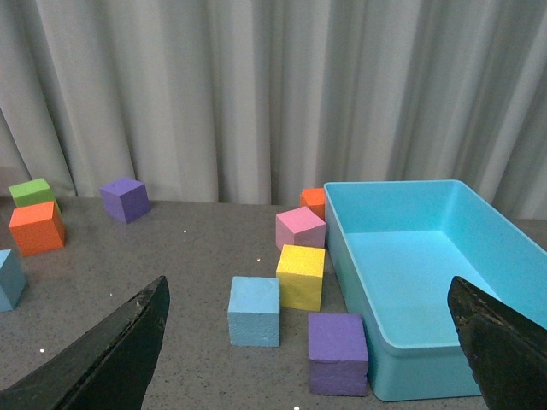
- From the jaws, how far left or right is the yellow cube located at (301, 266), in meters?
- Right: 0.027 m.
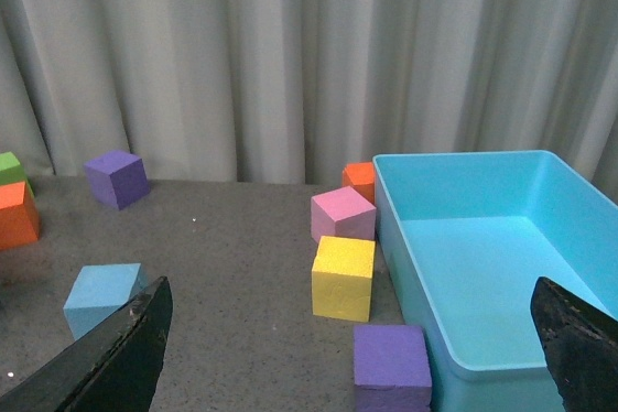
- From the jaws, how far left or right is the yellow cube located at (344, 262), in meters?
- Right: 0.029 m.
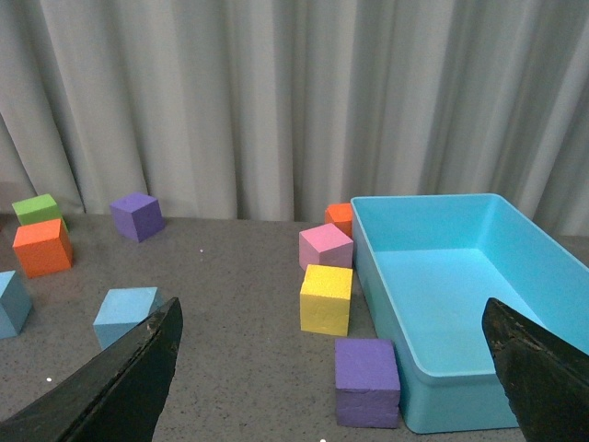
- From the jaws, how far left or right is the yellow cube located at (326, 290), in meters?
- Right: 0.028 m.
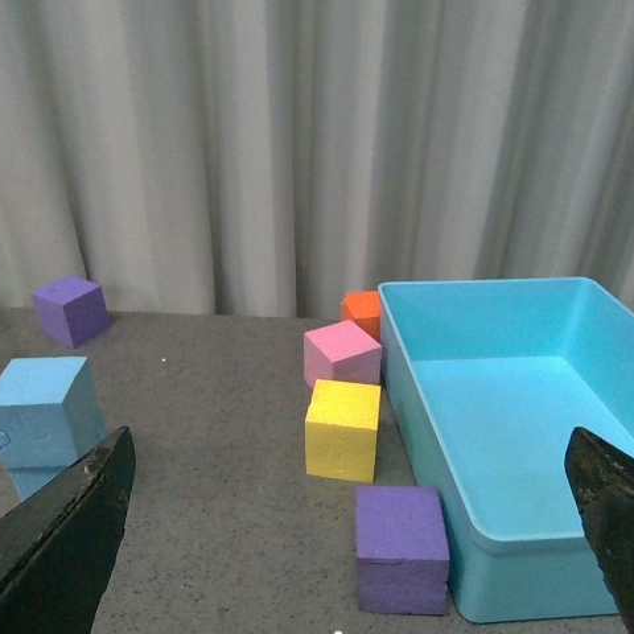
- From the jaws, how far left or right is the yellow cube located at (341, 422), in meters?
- Right: 0.028 m.
